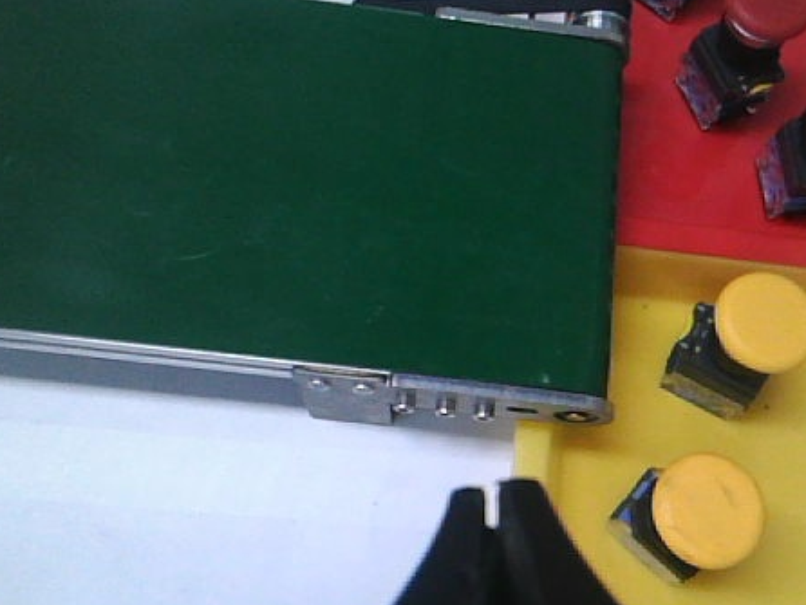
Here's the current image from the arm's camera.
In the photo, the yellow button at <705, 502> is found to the right of the gripper.
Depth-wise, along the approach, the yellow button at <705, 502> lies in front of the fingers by 6 in.
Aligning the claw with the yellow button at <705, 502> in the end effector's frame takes 3 in to the right and 4 in down.
